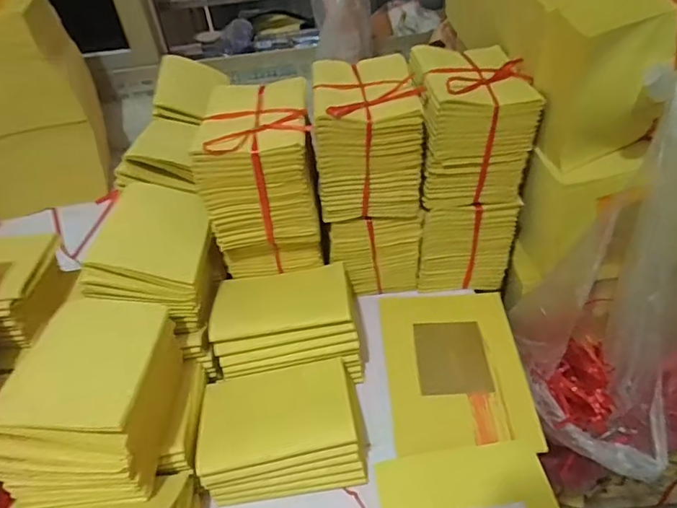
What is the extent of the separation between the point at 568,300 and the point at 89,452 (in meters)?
0.54

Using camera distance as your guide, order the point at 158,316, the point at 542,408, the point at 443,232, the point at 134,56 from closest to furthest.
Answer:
the point at 158,316 < the point at 542,408 < the point at 443,232 < the point at 134,56

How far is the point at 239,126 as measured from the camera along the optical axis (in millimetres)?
575

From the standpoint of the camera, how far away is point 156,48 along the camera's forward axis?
1.08 metres

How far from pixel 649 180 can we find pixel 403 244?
28.8 centimetres

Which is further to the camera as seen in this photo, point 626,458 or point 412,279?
point 412,279

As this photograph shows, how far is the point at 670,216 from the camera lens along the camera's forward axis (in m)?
0.58

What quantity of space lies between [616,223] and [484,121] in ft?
0.63

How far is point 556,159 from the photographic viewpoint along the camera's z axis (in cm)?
59.0

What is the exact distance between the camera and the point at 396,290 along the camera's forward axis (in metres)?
0.74

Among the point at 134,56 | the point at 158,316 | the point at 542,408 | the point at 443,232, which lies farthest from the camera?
the point at 134,56

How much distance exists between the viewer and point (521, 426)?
1.877ft

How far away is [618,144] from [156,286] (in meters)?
0.53

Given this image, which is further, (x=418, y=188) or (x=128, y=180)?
(x=128, y=180)

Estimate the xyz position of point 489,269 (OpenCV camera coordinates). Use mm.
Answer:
(208, 21, 722)

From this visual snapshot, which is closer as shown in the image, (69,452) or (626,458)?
(69,452)

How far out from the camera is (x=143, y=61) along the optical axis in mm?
1087

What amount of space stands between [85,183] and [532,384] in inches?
32.22

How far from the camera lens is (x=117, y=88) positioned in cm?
116.6

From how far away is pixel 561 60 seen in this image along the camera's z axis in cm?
53.8

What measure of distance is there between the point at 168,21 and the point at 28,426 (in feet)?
7.33

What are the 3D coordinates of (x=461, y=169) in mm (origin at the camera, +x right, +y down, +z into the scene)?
(145, -100, 620)

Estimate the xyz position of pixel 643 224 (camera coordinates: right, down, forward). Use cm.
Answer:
(34.3, -3.3, 58.9)
